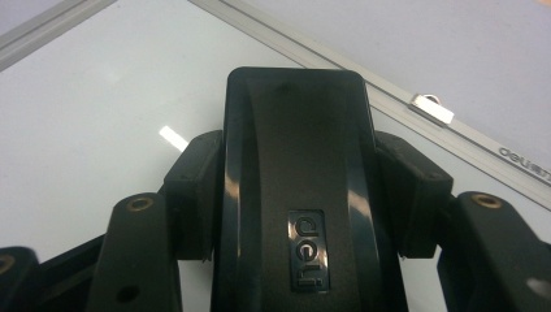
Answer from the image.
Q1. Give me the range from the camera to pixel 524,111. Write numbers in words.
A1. six inches

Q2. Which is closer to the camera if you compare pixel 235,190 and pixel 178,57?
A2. pixel 235,190

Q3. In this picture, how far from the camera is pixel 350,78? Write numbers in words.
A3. four inches

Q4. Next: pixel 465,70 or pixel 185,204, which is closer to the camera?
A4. pixel 185,204

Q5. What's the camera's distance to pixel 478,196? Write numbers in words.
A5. three inches

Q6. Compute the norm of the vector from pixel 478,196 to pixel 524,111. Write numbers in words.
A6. five inches

